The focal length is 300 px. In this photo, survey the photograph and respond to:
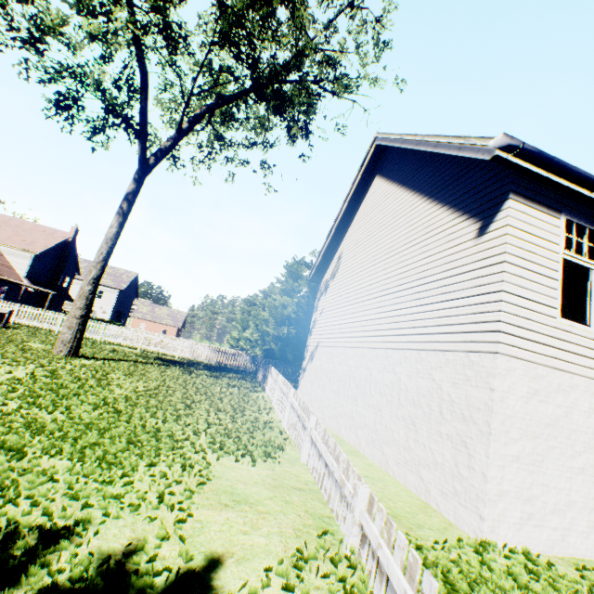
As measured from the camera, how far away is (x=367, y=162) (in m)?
11.3

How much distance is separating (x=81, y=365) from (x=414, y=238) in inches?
458

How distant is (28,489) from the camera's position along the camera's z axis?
3211 millimetres

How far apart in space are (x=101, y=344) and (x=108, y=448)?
1697cm

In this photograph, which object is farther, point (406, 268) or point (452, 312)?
point (406, 268)

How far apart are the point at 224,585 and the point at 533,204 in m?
6.87

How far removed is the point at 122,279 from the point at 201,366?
4387cm

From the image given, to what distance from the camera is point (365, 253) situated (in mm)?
10422

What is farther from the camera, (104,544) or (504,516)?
(504,516)

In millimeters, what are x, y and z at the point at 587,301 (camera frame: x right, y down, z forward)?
(9682, 139, 9883)

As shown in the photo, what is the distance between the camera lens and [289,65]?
1516 centimetres

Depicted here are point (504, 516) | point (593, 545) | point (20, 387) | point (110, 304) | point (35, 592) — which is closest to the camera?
point (35, 592)

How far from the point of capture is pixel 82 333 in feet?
38.5

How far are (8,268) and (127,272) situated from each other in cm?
2536

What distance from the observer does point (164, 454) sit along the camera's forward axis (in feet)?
15.0

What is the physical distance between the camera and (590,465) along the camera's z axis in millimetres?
4715

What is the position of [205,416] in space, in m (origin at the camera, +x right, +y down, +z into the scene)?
(-2.22, 2.90, 7.22)

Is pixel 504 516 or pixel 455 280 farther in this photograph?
pixel 455 280

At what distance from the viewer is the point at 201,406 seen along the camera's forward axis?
8172 mm

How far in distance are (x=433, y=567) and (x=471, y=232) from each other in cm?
526

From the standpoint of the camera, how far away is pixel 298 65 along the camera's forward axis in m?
14.2

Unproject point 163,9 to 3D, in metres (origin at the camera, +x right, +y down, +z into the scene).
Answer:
(-6.00, -12.94, 13.38)

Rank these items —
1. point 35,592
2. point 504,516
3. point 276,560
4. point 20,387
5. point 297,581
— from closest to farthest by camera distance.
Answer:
point 35,592 < point 297,581 < point 276,560 < point 504,516 < point 20,387
